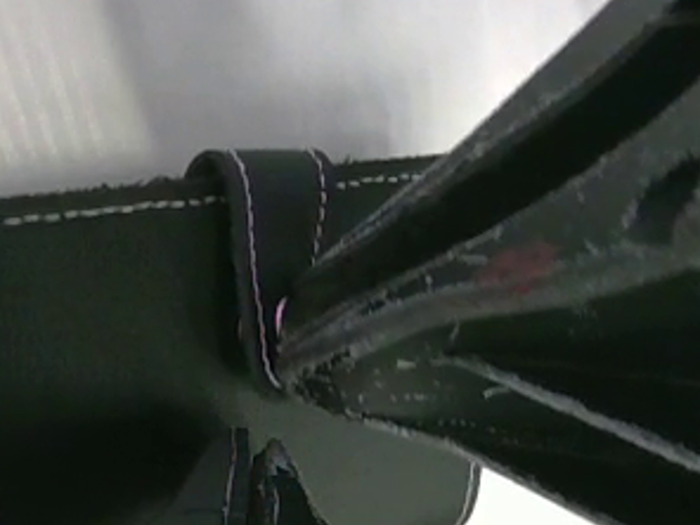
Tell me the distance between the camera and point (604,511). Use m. 0.128 m
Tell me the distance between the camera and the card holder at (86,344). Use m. 0.130 m
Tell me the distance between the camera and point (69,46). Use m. 0.138 m
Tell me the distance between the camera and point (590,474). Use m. 0.131 m
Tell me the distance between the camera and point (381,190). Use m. 0.160 m
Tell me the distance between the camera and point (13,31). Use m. 0.132 m
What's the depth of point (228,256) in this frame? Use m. 0.145 m
